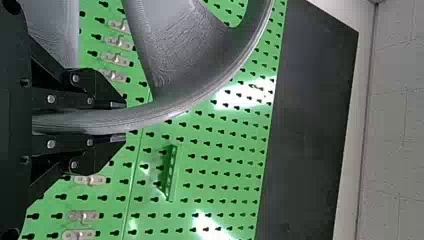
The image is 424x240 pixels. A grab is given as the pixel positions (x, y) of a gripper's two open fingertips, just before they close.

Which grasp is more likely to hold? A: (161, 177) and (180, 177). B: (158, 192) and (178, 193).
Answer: A

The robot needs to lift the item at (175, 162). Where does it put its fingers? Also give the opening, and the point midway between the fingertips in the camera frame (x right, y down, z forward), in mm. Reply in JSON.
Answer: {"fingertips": [[160, 170], [182, 171]], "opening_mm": 71, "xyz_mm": [-126, 151, 667]}

